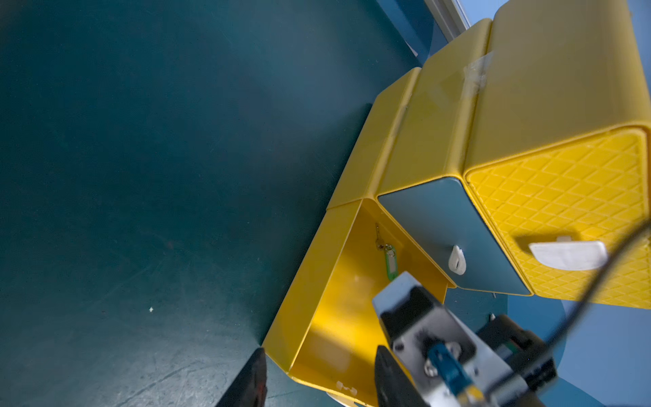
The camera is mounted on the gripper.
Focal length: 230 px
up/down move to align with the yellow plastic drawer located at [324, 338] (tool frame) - Down 13.2 centimeters
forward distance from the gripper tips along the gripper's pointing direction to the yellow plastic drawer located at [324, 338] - 10.0 centimeters
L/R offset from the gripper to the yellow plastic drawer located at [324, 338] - Right 0.3 centimeters
